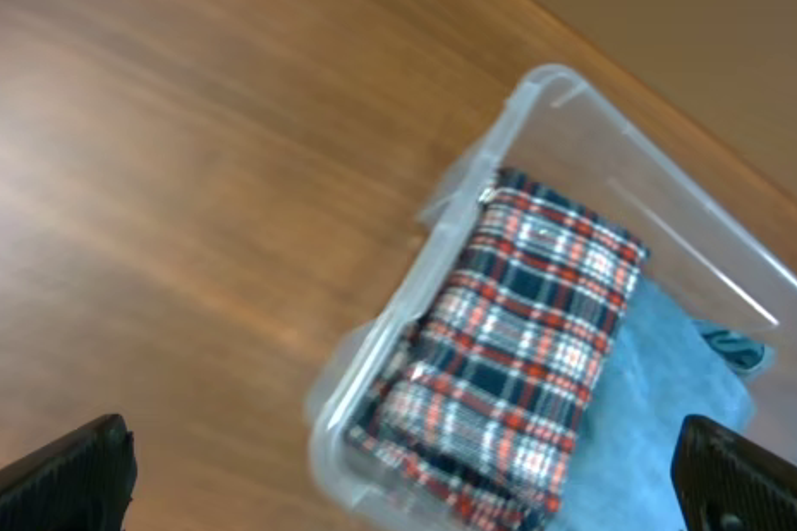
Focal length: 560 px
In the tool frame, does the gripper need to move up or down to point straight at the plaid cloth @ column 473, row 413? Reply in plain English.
In the gripper's own frame, the vertical direction toward the plaid cloth @ column 473, row 413 is down.

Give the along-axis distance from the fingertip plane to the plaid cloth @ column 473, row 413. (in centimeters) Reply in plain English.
The gripper's remaining advance to be level with the plaid cloth @ column 473, row 413 is 19.9 centimeters.

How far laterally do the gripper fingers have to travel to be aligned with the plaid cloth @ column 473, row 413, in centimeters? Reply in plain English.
For the fingers to line up with the plaid cloth @ column 473, row 413, the hand should shift 4.1 centimeters right.

